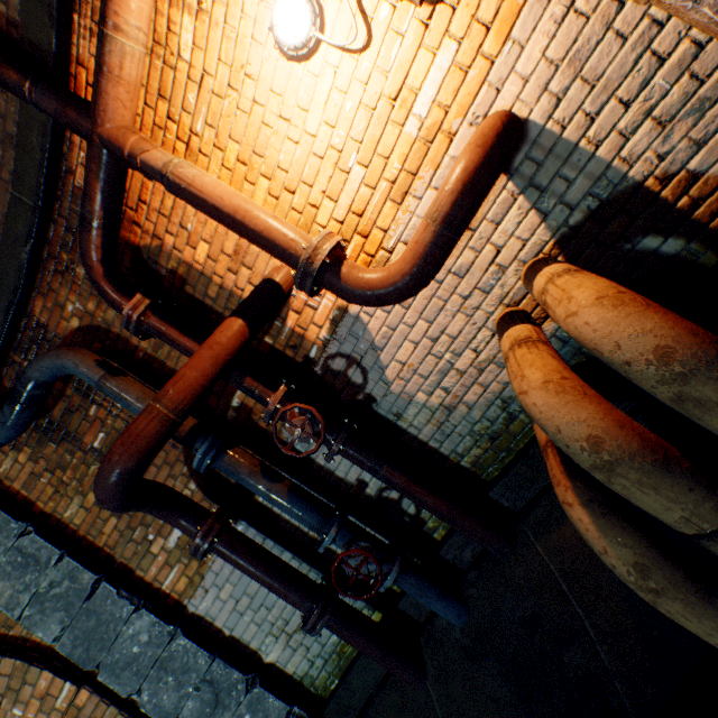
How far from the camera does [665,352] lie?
0.97 meters

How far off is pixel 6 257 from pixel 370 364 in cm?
308

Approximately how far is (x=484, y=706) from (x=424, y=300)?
99.5 inches

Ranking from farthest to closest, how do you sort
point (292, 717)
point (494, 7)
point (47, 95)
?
point (292, 717), point (47, 95), point (494, 7)

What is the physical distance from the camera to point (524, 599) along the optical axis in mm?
2250

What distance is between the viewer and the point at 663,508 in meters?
1.08

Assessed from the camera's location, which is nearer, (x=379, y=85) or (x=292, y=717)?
(x=379, y=85)

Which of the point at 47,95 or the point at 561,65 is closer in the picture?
the point at 561,65

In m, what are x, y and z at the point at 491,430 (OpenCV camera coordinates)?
(0.93, 0.50, 2.51)

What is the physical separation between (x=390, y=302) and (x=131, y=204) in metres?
2.14

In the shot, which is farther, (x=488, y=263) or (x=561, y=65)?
(x=488, y=263)

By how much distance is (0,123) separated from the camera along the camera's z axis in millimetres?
2721

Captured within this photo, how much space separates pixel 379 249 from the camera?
2.29m

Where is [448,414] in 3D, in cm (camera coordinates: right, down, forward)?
(64, 40, 256)

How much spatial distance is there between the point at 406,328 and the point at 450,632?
2206 millimetres

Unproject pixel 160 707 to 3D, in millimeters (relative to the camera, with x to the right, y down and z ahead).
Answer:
(-1617, 2845, 2932)

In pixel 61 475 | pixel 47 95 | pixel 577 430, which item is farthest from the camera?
pixel 61 475

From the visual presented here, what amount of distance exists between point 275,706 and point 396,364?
9.72 feet

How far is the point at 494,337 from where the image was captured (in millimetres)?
2289

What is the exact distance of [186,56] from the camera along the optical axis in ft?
7.14

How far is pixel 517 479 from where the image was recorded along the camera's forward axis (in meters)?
2.46

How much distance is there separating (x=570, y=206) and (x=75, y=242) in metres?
3.52

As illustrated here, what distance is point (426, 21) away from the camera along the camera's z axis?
5.69 ft
